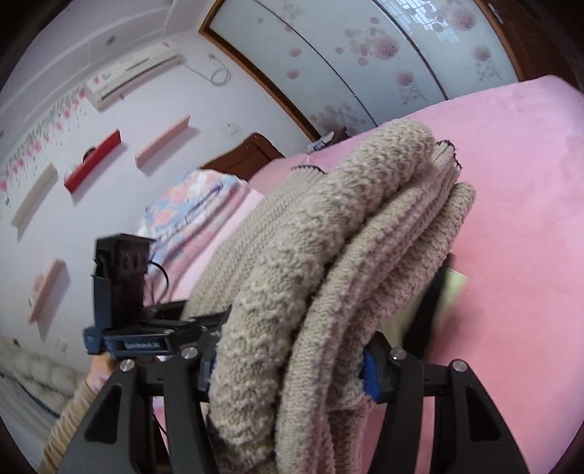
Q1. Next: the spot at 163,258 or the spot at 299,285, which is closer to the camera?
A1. The spot at 299,285.

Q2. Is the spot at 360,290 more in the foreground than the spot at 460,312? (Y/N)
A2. Y.

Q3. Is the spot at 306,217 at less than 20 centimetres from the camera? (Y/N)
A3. Y.

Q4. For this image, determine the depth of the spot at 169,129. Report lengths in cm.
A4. 114.9 centimetres.

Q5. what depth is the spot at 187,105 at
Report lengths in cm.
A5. 133.7 centimetres.

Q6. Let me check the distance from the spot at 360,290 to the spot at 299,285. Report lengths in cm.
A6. 2.3 centimetres.

